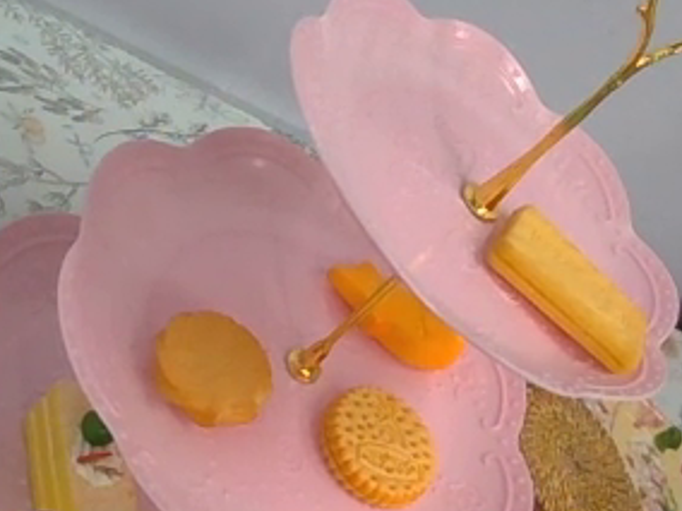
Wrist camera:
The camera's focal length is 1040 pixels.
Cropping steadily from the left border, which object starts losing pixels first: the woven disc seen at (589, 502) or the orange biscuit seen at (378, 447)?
The orange biscuit.
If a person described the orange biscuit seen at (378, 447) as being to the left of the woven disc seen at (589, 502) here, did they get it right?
Yes.
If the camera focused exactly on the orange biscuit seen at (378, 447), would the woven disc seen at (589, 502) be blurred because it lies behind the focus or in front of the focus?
Behind the focus.
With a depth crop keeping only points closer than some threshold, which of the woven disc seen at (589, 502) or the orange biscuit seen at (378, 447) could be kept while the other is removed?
The orange biscuit.
